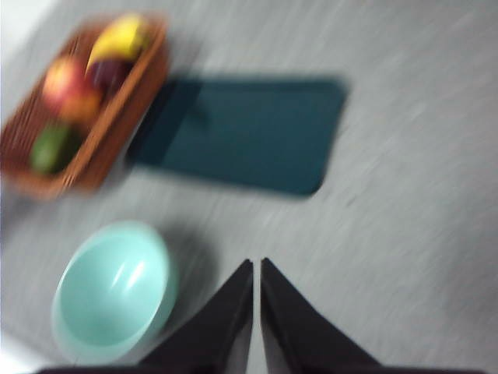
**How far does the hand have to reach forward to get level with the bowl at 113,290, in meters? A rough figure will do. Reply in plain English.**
Moving straight along its axis, the tool tip reaches the level of the bowl at 113,290 after 0.21 m.

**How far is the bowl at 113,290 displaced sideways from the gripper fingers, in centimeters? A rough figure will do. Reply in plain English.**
Compared with the fingertips, the bowl at 113,290 sits off to the side by 15 cm to the left.

